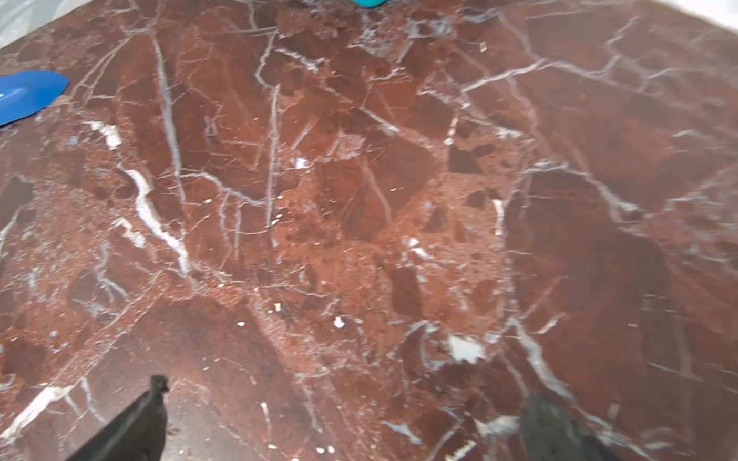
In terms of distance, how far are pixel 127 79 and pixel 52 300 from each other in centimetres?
21.3

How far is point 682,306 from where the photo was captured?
0.236 metres

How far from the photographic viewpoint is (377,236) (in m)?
0.257

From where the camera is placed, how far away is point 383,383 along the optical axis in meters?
0.219

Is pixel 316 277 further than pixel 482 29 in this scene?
No

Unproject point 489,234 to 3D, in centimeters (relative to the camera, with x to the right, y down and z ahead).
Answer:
(8.2, 0.2, 25.7)

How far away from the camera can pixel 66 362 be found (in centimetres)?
22.4

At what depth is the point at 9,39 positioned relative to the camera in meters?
0.406

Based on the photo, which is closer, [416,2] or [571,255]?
[571,255]

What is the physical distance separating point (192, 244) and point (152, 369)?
81mm

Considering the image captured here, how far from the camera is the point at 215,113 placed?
1.018 ft

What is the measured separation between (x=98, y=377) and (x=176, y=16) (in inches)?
13.96

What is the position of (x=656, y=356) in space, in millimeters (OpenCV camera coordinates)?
(164, 67, 225)

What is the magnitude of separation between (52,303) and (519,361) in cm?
31.6

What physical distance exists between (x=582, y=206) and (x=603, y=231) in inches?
0.77

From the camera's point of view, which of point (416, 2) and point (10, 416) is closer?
point (10, 416)

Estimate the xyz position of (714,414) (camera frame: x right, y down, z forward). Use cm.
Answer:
(18.2, 9.0, 21.3)

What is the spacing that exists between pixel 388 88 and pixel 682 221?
23.1cm

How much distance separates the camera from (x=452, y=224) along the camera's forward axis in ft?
0.854

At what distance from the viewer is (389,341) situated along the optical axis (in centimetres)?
22.8

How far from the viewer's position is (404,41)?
0.342 m
